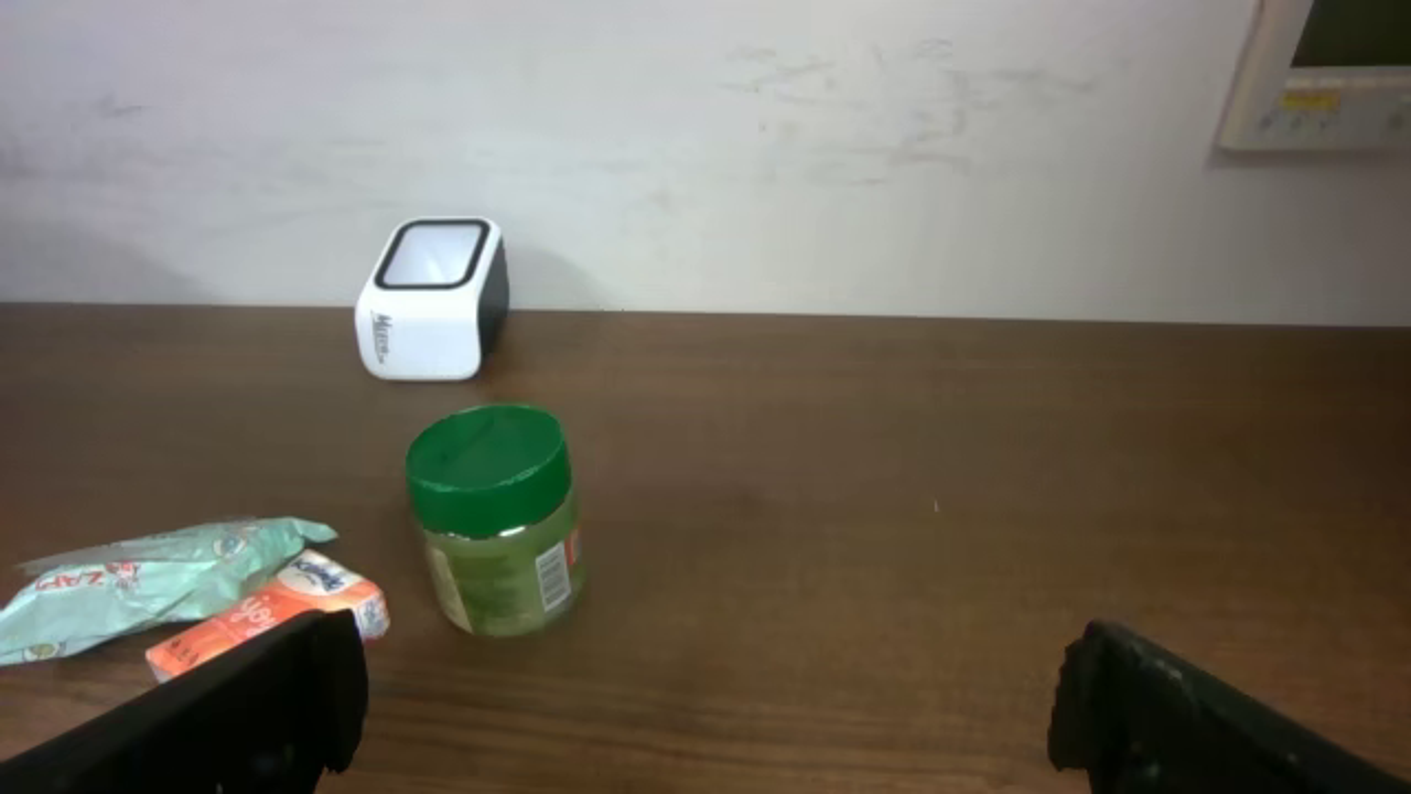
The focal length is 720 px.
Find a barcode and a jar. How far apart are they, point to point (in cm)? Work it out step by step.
Barcode: pixel (552, 563), depth ≈ 30.4 cm
Jar: pixel (488, 459), depth ≈ 29.0 cm
Offset in the image plane ≈ 5.1 cm
Depth offset = 30.4 - 29.0 = 1.4 cm
Total distance = √(offset in the image plane² + depth offset²) = √(5.1² + 1.4²) = 5.3 cm
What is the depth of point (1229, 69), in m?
0.501
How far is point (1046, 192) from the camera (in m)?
0.555
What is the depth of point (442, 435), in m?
0.303
